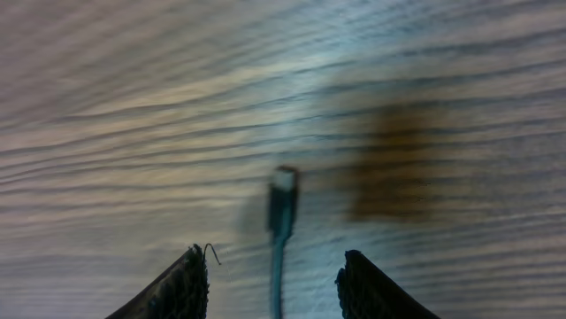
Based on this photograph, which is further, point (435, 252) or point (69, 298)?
point (69, 298)

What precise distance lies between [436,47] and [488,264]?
8.2cm

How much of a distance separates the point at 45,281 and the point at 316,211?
167mm

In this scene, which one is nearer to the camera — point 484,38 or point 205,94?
point 484,38

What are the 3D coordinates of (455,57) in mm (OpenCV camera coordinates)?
(59, -34, 96)

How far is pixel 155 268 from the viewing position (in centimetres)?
14.4

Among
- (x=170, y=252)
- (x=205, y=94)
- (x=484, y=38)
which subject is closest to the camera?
(x=484, y=38)

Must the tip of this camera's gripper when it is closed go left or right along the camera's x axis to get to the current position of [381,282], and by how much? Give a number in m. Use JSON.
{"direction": "right", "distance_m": 0.025}

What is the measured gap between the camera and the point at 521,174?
98 millimetres

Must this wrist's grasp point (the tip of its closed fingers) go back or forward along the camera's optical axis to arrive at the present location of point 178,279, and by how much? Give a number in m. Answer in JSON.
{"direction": "back", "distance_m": 0.026}

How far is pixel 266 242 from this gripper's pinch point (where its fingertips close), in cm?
3.2

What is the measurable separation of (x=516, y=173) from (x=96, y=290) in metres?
0.204

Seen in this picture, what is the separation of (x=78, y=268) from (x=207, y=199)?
0.309 feet

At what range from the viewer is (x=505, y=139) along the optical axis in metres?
0.097

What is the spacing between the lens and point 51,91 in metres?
0.138

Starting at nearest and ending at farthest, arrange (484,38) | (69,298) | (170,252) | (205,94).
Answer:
(484,38)
(205,94)
(170,252)
(69,298)

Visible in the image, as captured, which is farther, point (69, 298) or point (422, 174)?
point (69, 298)

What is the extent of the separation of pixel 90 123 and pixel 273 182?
0.093 m

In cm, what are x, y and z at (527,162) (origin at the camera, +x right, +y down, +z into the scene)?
(8.4, 0.1, 9.7)

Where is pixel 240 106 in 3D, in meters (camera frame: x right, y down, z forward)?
(-0.016, -0.021, 0.117)

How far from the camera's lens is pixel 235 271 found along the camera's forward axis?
13.3 cm

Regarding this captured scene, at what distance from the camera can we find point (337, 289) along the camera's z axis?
123 mm

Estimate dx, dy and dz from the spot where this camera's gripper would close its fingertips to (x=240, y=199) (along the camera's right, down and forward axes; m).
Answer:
(-0.017, -0.017, 0.031)

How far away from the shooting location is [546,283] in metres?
0.103

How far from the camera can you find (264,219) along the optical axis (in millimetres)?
124

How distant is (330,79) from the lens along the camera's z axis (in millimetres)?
107

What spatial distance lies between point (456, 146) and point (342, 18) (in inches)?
2.40
